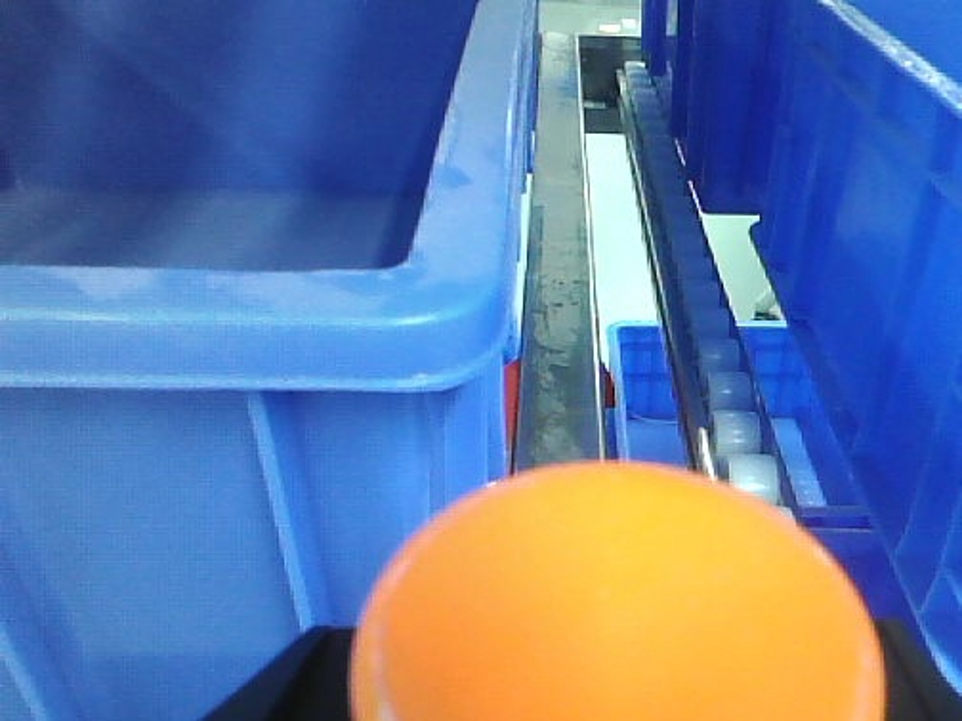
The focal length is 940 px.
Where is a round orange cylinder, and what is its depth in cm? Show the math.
Location: (615, 632)
Edge pixels: (352, 688), (884, 688)
Size in pixels = 884 − 352 = 532 px
Actual size ≈ 4.2 cm
Depth = focal length × actual size / size in pixels = 940 × 4.2 / 532 = 7.4 cm
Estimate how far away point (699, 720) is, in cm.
7.1
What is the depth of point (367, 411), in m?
0.174
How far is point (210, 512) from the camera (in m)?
0.183
